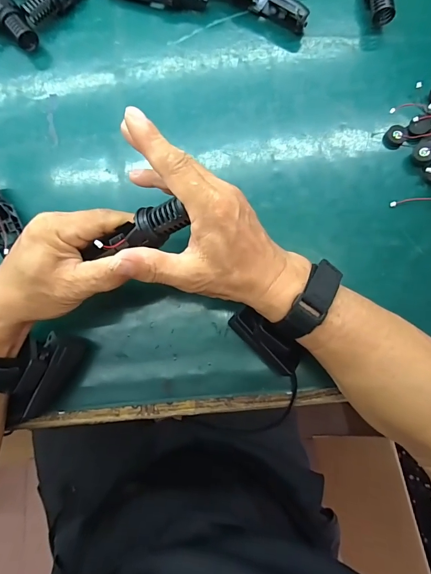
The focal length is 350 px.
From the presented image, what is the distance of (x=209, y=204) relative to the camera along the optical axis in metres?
0.235

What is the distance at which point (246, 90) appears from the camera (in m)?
0.370

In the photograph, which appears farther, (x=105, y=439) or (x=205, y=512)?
(x=105, y=439)

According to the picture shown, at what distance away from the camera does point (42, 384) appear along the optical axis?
31.1 centimetres

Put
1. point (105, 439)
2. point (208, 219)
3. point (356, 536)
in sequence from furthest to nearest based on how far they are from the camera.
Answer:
point (356, 536)
point (105, 439)
point (208, 219)

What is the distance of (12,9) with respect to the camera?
0.364 meters

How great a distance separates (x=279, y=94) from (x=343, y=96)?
7.0cm

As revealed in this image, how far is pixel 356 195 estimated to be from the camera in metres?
0.352

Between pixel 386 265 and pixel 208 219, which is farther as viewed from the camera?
pixel 386 265

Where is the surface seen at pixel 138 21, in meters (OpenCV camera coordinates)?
(-0.090, -0.309, 0.386)

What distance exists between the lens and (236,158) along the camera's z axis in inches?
14.32

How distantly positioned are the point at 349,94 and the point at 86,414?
1.402ft

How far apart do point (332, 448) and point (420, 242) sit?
0.652 meters

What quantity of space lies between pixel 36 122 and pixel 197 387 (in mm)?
330

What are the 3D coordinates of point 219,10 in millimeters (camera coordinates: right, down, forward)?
(5, -320, 380)

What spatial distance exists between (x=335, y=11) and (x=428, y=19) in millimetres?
103

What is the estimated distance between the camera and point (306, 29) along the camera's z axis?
0.375m

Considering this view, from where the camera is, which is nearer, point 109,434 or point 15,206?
point 15,206

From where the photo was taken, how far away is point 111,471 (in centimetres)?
50.9

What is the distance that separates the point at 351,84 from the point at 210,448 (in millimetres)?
497

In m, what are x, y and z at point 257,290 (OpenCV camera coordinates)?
(0.032, 0.002, 0.267)

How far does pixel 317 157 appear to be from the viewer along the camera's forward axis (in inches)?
14.16

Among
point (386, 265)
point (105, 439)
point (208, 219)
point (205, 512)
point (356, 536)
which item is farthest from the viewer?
point (356, 536)
